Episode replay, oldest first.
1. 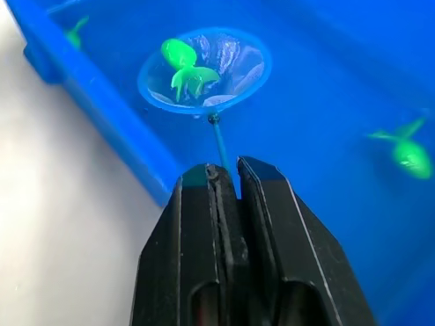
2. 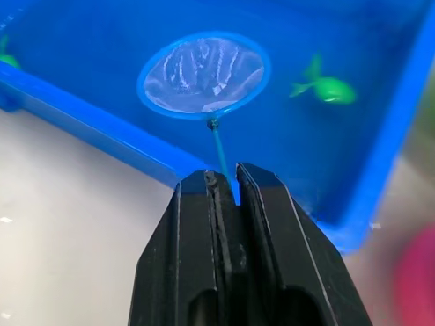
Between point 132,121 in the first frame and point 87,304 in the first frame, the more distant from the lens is point 87,304 in the first frame.
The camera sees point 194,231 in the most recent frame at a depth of 6 cm.
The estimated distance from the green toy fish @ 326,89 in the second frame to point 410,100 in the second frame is 6 cm.
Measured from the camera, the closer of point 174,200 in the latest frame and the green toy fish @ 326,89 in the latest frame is point 174,200 in the latest frame.
